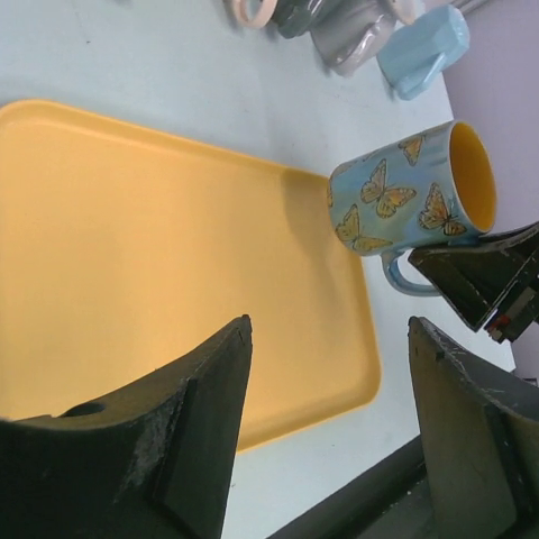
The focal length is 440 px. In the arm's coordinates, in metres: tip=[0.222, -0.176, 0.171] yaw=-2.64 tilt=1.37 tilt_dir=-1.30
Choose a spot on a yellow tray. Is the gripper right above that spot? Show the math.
Yellow tray: pixel (134, 236)
Where the gripper would land: (117, 375)
Gap right in the picture ~ -0.006 m, after correcting for the viewing angle (in raw pixels, the point is right of the landing spot)
Gap up in the picture ~ 0.087 m
Picture right, in the arm's axes = (cos(yaw), sin(yaw)) = (cos(-2.64), sin(-2.64)) = (-0.877, -0.481)
Picture up, in the arm's axes = (-sin(yaw), cos(yaw)) = (0.481, -0.877)
Move = gap right * picture right + gap up * picture up = -0.006 * (-0.877, -0.481) + 0.087 * (0.481, -0.877) = (0.047, -0.073) m
Goal = tip + move = (0.222, -0.176) + (0.047, -0.073) = (0.269, -0.249) m
Length of the move = sqrt(0.047**2 + (-0.073)**2) = 0.087 m
Lined up (within 0.02 m)? 0.087 >= 0.02, so no
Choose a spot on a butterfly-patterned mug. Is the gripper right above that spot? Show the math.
Butterfly-patterned mug: pixel (418, 191)
Where the gripper would land: (117, 375)
Gap right in the picture ~ 0.127 m
Gap up in the picture ~ 0.128 m
Picture right, in the arm's axes = (cos(yaw), sin(yaw)) = (cos(-2.64), sin(-2.64)) = (-0.877, -0.481)
Picture up, in the arm's axes = (-sin(yaw), cos(yaw)) = (0.481, -0.877)
Move = gap right * picture right + gap up * picture up = 0.127 * (-0.877, -0.481) + 0.128 * (0.481, -0.877) = (-0.050, -0.173) m
Goal = tip + move = (0.222, -0.176) + (-0.050, -0.173) = (0.172, -0.349) m
Length of the move = sqrt((-0.050)**2 + (-0.173)**2) = 0.180 m
Lined up (within 0.02 m)? 0.180 >= 0.02, so no
